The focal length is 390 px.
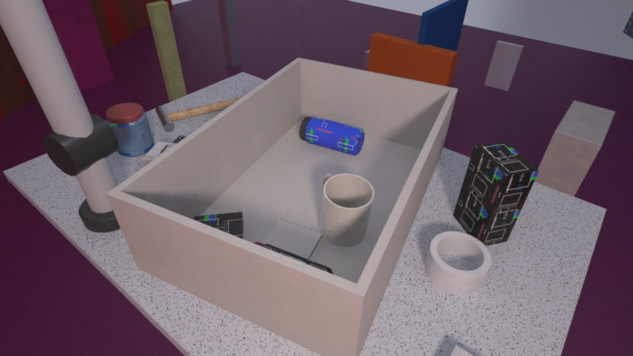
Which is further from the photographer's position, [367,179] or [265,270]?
[367,179]

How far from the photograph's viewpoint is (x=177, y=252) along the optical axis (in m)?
0.58

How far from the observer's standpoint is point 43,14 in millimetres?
547

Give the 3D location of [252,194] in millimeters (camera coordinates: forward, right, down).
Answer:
(830, -136, 35)

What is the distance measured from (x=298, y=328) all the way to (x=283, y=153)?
0.49m

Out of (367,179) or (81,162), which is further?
(367,179)

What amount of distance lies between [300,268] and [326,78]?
0.63 metres

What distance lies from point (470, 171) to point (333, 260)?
29.7 cm

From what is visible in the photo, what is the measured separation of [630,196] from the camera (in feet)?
7.22

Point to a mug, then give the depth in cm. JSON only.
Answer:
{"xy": [342, 219], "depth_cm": 66.1}

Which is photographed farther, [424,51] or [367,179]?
[424,51]

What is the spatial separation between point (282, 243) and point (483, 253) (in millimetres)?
345

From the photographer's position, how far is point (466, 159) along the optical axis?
3.102ft

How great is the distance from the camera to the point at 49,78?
1.890ft

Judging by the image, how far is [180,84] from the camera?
1.93 m

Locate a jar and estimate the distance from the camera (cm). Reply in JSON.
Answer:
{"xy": [131, 128], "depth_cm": 89.1}

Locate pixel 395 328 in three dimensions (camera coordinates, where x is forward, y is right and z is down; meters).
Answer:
(0.593, 0.121, 0.229)

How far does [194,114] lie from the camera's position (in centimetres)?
108.2

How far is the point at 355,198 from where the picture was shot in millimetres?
738
